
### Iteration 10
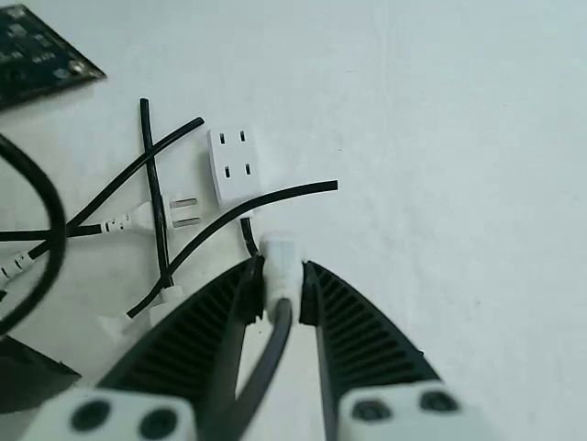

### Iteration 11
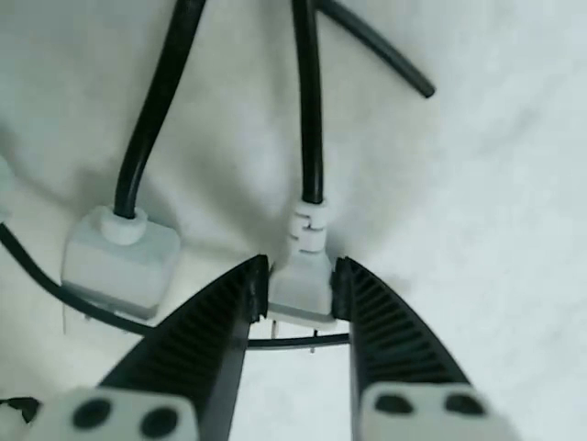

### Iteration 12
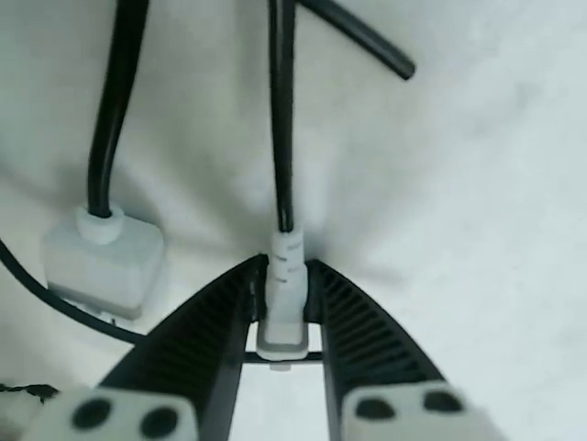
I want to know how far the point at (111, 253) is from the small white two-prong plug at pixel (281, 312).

Approx. 49 mm

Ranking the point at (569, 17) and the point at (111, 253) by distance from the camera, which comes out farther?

The point at (111, 253)

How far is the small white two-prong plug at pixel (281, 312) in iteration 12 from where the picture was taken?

Approx. 117 mm

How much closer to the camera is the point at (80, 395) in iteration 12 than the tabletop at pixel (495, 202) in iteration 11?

35 mm

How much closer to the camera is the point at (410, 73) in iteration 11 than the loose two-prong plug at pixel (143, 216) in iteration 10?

155 mm

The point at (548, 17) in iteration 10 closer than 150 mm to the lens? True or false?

False

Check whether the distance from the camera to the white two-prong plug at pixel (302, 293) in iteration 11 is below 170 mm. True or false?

True

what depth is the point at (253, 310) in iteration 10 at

Approx. 126 mm

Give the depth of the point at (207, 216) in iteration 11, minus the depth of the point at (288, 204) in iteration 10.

-129 mm

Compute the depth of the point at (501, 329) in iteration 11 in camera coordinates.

Approx. 134 mm

